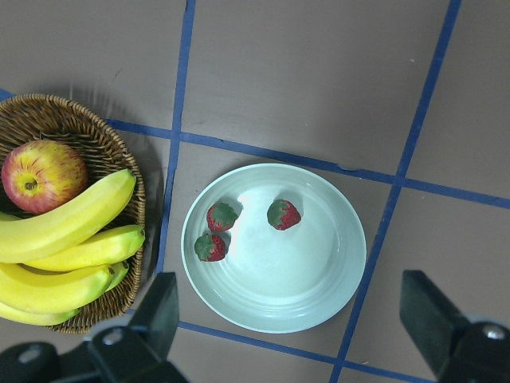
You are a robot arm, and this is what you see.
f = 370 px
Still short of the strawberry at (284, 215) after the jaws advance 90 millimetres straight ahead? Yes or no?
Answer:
yes
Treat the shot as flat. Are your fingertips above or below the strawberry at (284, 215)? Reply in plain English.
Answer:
The fingertips appear below the strawberry at (284, 215) in the shot.
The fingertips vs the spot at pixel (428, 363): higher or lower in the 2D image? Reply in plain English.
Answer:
In the 2D image, the fingertips appear higher than the spot at pixel (428, 363).
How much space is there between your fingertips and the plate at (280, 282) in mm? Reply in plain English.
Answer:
Around 275 millimetres to the plate at (280, 282).
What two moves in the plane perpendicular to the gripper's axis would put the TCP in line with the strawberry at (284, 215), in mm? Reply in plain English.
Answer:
The gripper should go 6 millimetres to the right and 31 millimetres down.
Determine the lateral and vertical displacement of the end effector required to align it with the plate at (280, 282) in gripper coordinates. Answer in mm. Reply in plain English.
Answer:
The alignment correction needed for the plate at (280, 282) in the tool frame is 5 millimetres to the right and 120 millimetres down.
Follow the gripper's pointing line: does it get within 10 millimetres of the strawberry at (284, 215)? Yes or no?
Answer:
no
